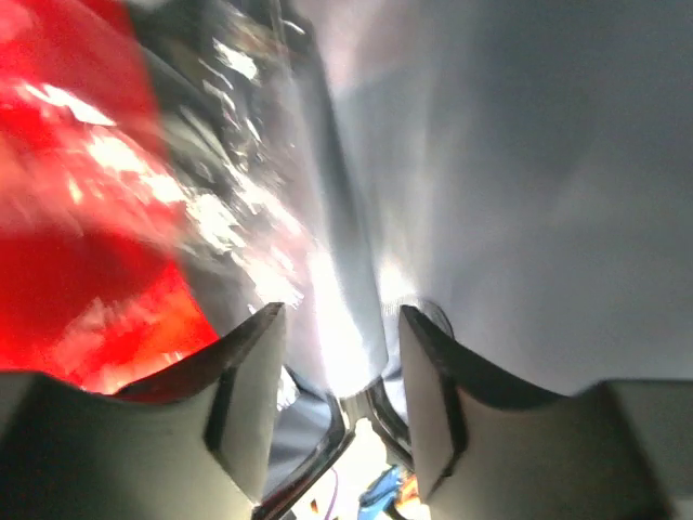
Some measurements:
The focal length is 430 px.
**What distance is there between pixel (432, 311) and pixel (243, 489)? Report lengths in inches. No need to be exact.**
6

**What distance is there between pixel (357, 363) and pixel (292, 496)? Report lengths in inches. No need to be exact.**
7

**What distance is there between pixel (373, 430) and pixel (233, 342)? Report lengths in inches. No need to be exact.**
10

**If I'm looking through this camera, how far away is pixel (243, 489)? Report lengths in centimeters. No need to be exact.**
9

